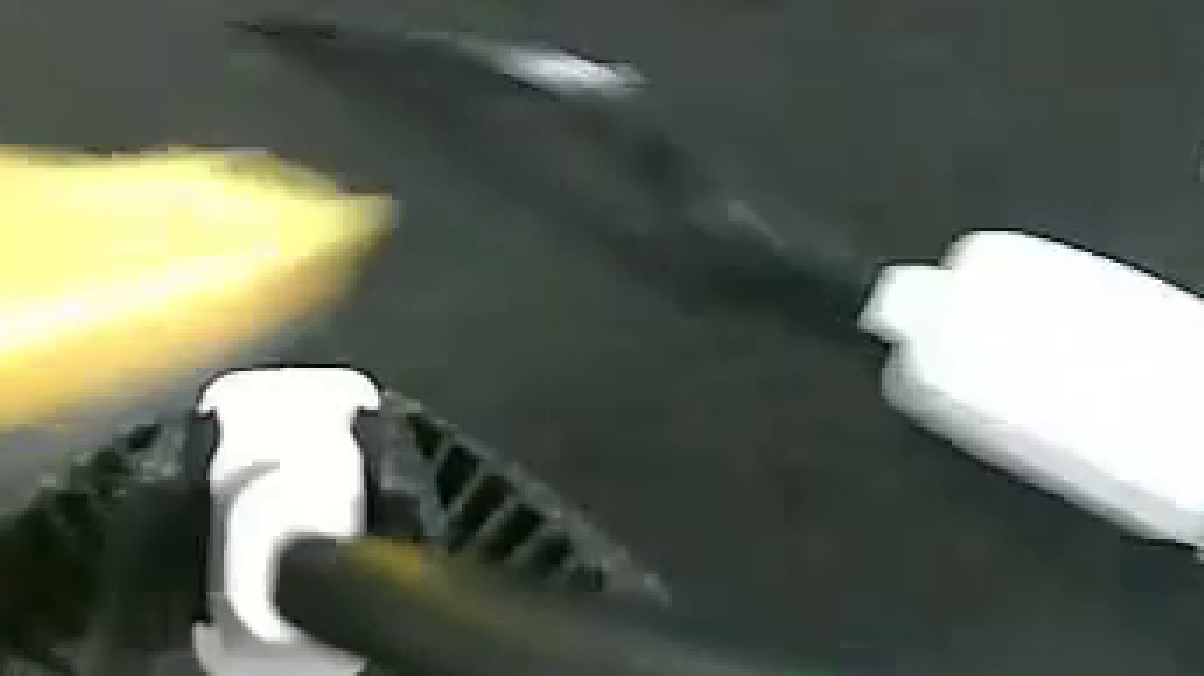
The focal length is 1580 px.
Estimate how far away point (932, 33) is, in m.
0.280
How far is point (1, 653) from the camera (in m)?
0.099
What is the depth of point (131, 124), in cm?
27.8
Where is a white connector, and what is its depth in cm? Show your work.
Pixel: (288, 474)
Edges: (216, 526), (363, 528)
Size in pixels = √((363 - 216)² + (528 - 526)²) = 147 px
True size ≈ 1.1 cm
Depth = focal length × true size / size in pixels = 1580 × 1.1 / 147 = 11.8 cm
